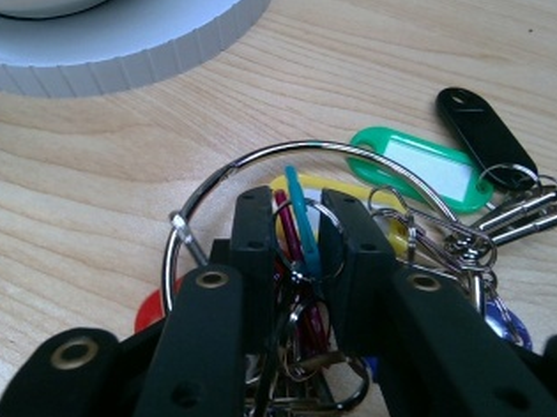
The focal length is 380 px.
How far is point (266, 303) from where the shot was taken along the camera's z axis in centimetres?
7.6

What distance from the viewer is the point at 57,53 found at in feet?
0.440

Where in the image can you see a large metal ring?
(244, 168)

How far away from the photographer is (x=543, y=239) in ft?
0.404

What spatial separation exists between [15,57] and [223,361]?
0.141m

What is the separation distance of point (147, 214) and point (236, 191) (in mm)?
30

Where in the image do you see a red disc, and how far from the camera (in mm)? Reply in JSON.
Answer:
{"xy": [149, 310], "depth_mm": 108}

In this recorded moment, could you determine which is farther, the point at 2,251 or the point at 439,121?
the point at 439,121

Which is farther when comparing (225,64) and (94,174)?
(225,64)

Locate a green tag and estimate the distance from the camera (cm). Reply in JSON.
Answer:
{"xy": [423, 168], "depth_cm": 12.8}

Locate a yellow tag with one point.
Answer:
(333, 184)

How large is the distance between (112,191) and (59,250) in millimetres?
24

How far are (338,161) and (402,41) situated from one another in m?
0.069

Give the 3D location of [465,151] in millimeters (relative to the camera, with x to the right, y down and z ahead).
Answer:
(66, -20, 138)

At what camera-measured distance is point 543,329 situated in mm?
111

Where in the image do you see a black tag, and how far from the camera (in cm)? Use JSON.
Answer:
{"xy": [481, 131], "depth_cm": 12.9}

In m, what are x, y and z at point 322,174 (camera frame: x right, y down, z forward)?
(0.015, -0.012, 0.132)

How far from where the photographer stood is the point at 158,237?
11.9 cm

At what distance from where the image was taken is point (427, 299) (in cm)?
6.6

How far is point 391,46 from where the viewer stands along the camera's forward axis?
161 mm

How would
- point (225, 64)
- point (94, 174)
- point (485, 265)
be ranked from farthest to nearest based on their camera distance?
point (225, 64) → point (94, 174) → point (485, 265)

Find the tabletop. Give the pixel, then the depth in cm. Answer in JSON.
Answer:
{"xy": [69, 174], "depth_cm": 12.8}

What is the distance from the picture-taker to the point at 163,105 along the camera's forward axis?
5.63 inches
